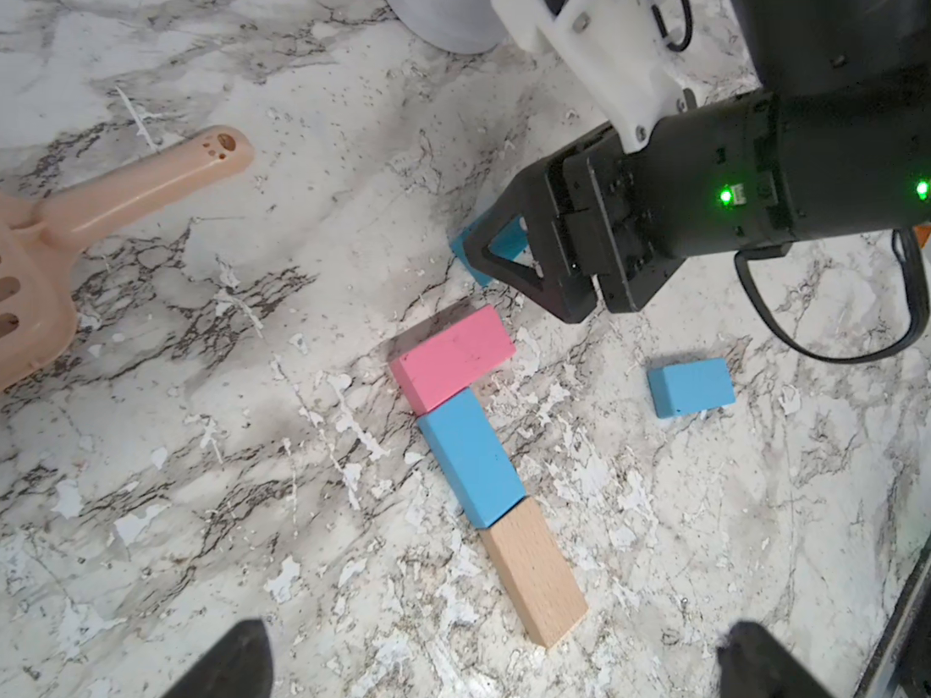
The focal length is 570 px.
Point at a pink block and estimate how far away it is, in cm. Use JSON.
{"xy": [471, 347], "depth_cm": 29.1}
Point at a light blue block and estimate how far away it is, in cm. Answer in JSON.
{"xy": [510, 244], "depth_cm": 28.8}
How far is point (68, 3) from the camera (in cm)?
26.1
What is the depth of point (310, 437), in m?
0.26
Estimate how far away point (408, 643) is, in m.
0.26
